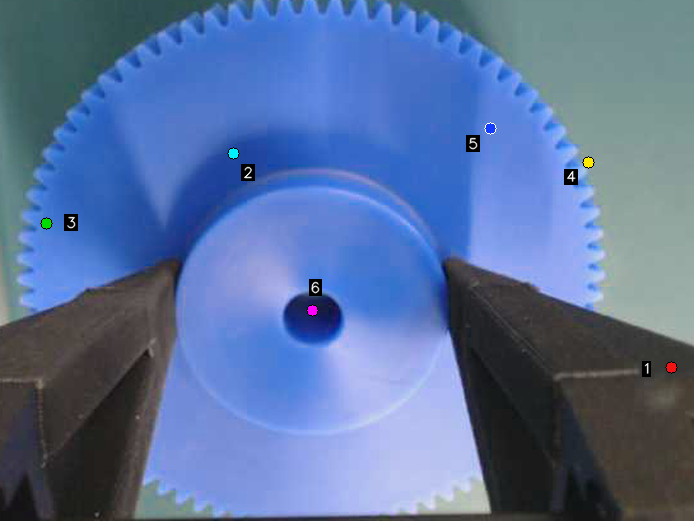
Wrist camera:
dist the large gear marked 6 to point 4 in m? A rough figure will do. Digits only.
0.09
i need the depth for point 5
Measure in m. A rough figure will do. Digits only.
0.16
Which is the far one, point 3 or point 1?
point 3
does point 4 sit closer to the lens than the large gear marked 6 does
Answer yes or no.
no
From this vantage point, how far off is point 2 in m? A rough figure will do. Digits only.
0.16
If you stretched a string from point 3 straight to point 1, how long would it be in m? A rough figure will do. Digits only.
0.12
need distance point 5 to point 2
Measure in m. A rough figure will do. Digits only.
0.05
